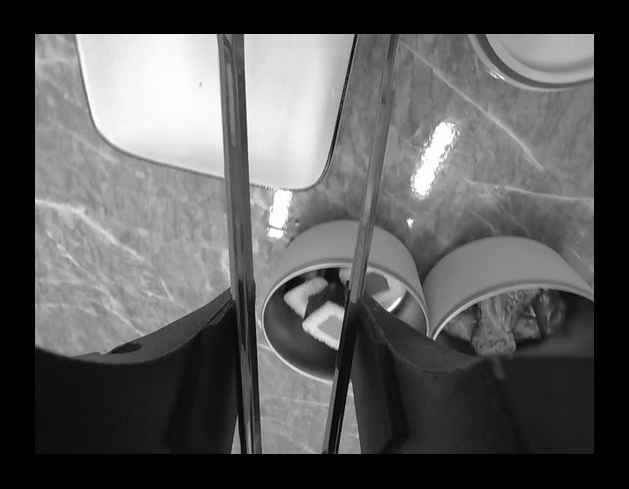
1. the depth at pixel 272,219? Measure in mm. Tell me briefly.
Looking through the camera, pixel 272,219 is about 271mm away.
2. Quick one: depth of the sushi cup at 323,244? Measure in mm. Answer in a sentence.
The distance from the camera to the sushi cup at 323,244 is 227mm.
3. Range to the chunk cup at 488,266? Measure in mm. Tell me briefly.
The chunk cup at 488,266 sits 222mm from the camera.
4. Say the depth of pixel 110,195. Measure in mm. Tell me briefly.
The distance between the lens and pixel 110,195 is 278mm.
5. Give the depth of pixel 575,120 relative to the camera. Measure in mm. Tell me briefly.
Pixel 575,120 lies at roughly 208mm from the camera.
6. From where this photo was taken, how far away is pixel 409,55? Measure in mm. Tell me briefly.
From the lens, pixel 409,55 is about 201mm away.
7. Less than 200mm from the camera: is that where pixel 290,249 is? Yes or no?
No
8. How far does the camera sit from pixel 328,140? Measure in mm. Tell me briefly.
The camera sees pixel 328,140 at a depth of 203mm.
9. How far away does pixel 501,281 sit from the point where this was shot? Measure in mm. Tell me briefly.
Judging by eye, pixel 501,281 is 206mm from the camera.
